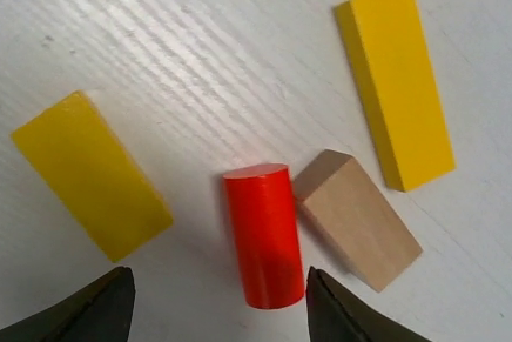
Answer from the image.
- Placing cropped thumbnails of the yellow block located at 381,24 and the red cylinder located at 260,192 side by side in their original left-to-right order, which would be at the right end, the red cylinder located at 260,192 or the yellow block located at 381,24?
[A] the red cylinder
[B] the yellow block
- B
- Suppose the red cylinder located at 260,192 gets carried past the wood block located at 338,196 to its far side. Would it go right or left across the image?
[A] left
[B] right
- B
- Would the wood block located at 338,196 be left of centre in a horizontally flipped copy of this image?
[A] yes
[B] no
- A
